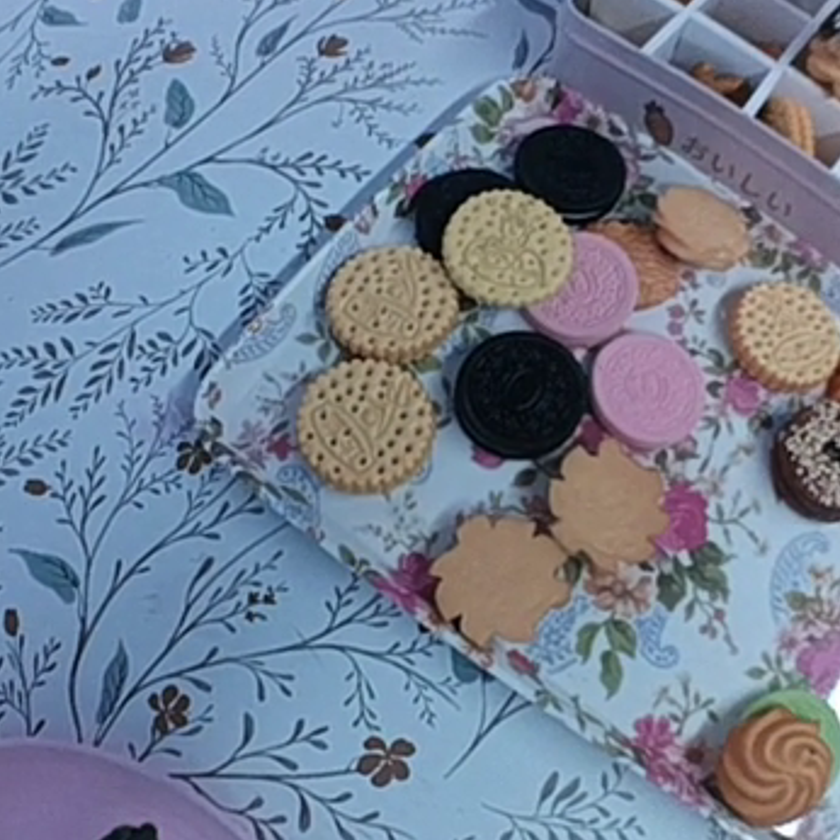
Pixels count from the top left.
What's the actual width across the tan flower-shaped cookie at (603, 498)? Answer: Approximately 0.039 m.
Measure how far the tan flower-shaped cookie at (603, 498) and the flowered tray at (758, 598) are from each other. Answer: Approximately 0.070 m.
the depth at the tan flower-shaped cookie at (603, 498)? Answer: Approximately 0.276 m.
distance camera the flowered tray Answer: Approximately 0.288 m.
